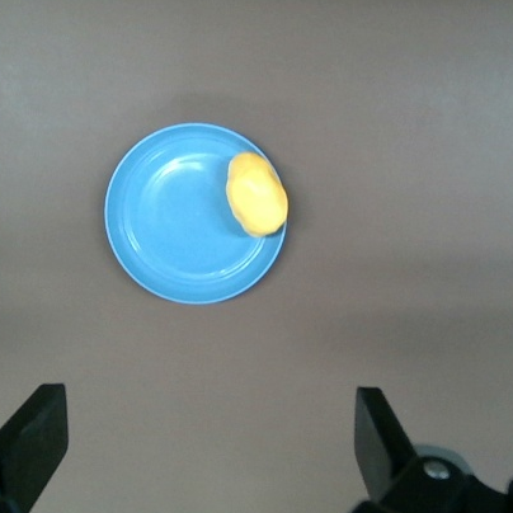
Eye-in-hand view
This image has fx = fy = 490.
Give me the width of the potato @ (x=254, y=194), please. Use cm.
5.7 cm
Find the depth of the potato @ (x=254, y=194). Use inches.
19.7 in
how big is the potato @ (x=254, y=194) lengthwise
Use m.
0.089 m
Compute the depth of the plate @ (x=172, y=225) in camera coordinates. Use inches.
22.0 in
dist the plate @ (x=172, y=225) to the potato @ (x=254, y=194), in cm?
11.3 cm
